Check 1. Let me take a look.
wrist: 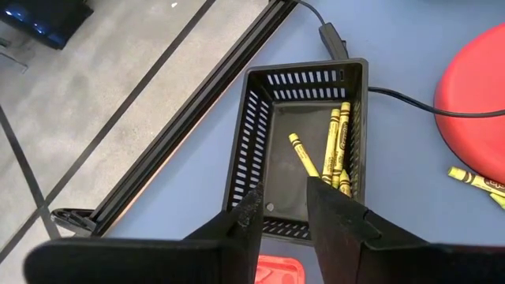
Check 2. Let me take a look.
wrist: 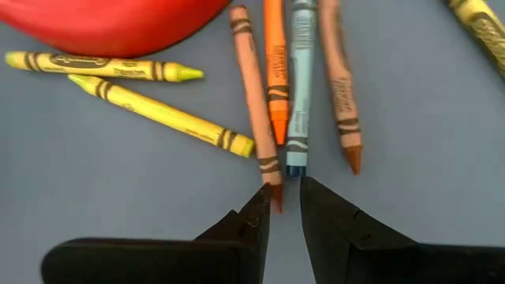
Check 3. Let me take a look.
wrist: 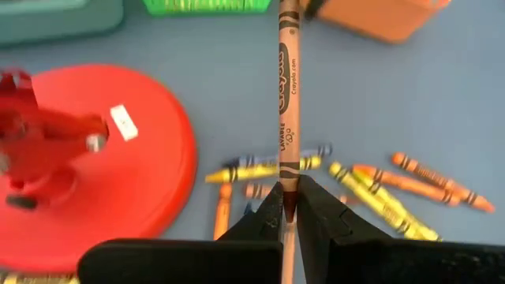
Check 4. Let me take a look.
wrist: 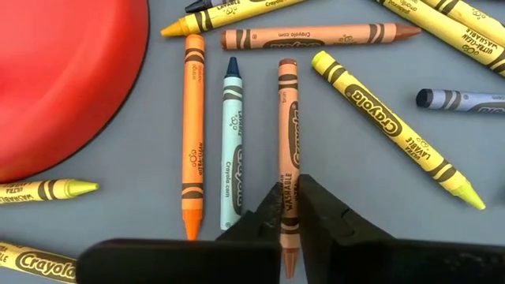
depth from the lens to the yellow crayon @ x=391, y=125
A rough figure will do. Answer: roughly 10 centimetres
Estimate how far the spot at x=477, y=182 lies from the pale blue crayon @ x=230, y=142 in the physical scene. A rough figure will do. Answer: roughly 10 centimetres
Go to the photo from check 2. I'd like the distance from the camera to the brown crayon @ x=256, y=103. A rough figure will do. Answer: roughly 11 centimetres
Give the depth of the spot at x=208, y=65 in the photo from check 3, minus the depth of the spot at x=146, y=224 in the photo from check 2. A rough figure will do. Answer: 12 centimetres
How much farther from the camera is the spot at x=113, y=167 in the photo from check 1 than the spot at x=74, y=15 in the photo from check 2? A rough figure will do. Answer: 139 centimetres
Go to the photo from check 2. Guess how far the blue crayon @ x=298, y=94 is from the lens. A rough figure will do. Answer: roughly 11 centimetres
